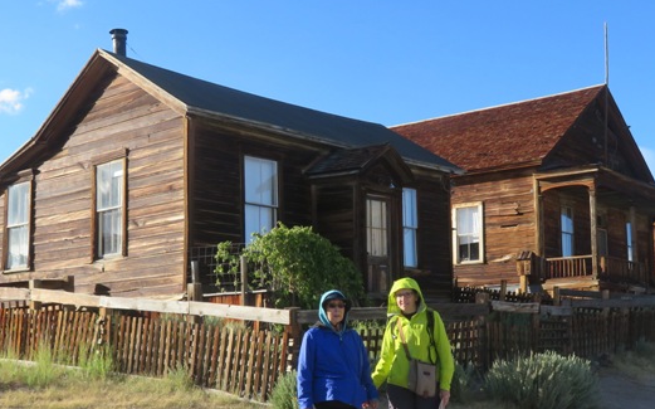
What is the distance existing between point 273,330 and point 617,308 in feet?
33.8

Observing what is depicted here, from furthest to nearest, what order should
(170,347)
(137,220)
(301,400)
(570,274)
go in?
(570,274) > (137,220) > (170,347) > (301,400)

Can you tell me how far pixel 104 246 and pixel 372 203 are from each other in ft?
17.9

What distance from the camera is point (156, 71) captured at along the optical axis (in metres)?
17.5

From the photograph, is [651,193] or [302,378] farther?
[651,193]

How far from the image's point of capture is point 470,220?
971 inches

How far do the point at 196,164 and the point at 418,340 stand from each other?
941 cm

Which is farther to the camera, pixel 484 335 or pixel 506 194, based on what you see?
pixel 506 194

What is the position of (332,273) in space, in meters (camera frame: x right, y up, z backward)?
(0.08, -1.08, -12.84)

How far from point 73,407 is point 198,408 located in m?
1.39

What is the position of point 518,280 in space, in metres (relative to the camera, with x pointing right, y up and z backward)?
(5.45, -2.15, -23.14)

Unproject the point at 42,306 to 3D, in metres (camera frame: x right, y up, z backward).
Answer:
(-4.94, -1.77, -14.49)

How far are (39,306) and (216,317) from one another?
13.7ft

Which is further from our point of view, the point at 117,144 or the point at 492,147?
the point at 492,147

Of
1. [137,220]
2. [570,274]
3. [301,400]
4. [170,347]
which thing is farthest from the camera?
[570,274]

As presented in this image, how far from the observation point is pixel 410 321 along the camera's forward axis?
6.32m

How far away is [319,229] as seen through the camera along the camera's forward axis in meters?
16.6

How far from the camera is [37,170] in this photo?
61.6ft

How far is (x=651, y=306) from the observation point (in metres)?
18.3

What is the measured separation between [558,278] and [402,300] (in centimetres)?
1703

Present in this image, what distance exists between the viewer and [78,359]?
1197 centimetres

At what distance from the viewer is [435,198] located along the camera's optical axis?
64.9 ft

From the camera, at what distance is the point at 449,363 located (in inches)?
248
